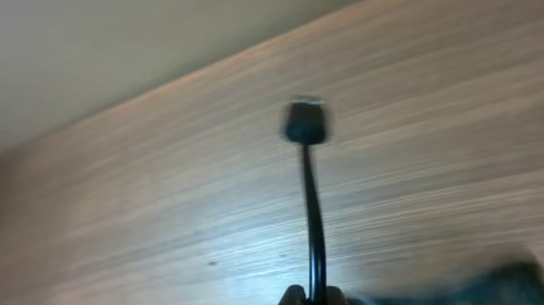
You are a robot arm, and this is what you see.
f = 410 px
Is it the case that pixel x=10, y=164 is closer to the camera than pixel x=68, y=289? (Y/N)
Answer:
N
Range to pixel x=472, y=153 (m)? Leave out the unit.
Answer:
0.316
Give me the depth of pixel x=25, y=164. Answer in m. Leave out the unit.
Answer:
0.760
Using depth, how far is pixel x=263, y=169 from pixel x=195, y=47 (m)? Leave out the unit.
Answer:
0.206
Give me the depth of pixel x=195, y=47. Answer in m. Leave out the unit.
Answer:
0.542
